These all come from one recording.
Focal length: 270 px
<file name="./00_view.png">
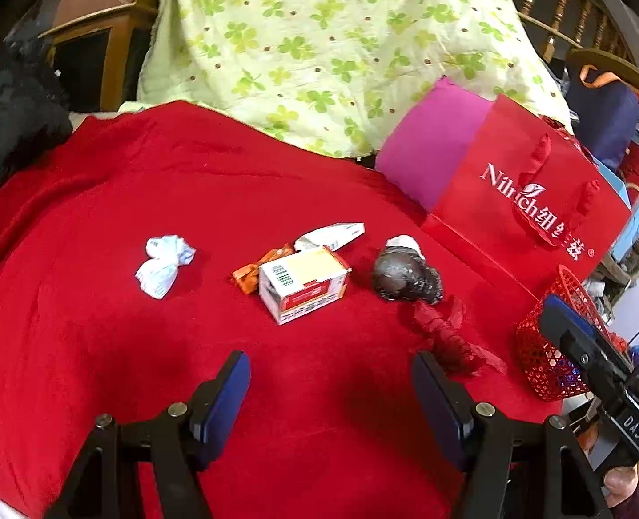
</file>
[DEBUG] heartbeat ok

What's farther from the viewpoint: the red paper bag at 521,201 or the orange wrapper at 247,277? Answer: The red paper bag
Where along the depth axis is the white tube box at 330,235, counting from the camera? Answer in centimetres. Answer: 36.4 cm
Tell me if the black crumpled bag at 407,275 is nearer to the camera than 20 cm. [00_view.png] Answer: No
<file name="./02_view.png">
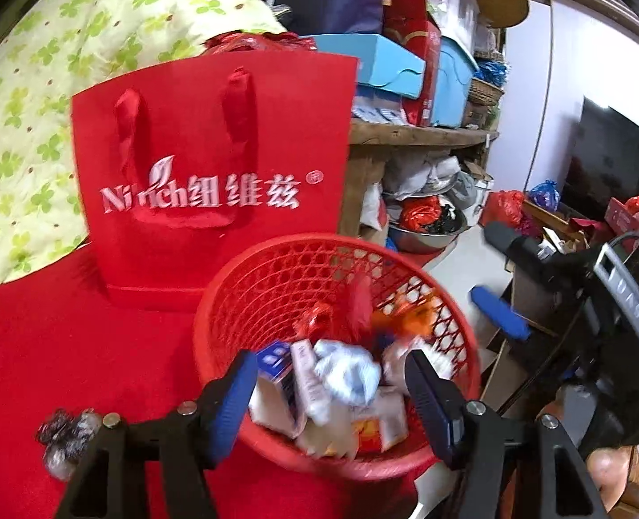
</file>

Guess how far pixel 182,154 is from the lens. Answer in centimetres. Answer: 25.4 cm
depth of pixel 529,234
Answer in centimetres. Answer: 133.1 cm
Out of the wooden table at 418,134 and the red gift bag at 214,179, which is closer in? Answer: The red gift bag
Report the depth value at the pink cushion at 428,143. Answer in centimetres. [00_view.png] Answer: 59.5 cm
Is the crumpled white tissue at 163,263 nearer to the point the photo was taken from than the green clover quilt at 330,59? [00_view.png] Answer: Yes
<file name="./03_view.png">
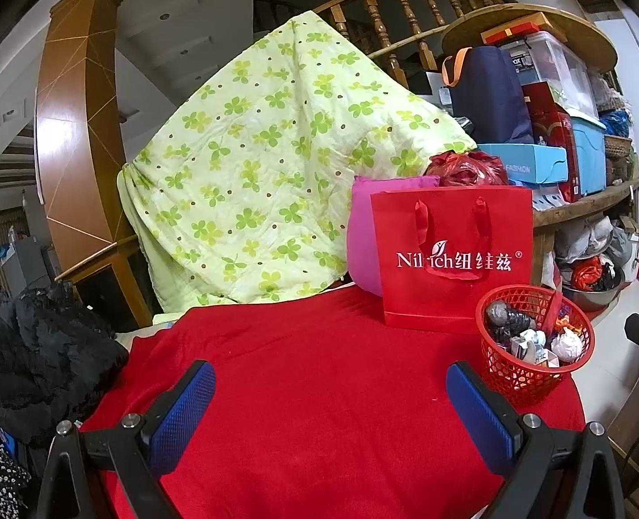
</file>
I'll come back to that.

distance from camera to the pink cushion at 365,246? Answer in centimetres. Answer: 82.1 cm
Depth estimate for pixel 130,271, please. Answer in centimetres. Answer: 99.7 cm
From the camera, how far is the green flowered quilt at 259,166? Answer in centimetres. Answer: 115.9 cm
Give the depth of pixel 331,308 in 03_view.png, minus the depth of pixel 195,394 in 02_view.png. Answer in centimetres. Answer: 58.7 cm
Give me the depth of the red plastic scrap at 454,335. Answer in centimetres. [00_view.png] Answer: 27.9 cm
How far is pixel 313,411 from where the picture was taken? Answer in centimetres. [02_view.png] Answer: 14.4 cm
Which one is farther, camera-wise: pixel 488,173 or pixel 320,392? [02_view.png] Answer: Pixel 488,173
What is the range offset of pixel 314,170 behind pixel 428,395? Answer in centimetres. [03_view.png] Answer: 65.8 cm
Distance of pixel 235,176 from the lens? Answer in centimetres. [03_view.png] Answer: 114.7 cm
